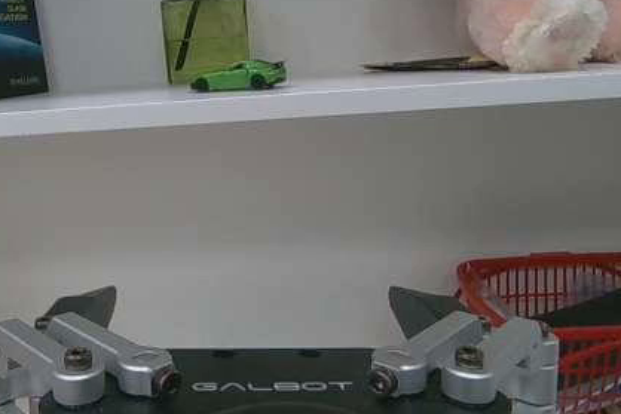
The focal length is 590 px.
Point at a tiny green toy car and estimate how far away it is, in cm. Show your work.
Location: (245, 74)
Opposite edges: (197, 77), (285, 74)
Apparent size = sqrt((285 - 197)**2 + (77 - 74)**2) = 88 px
Real size ~ 7.2 cm
Distance = focal length * real size / apparent size = 590 * 7.2 / 88 = 48.3 cm
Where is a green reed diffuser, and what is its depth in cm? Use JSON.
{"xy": [207, 23], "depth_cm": 61.3}
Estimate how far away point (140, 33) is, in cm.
65.6
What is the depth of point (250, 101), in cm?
42.7
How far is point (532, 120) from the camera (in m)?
0.66
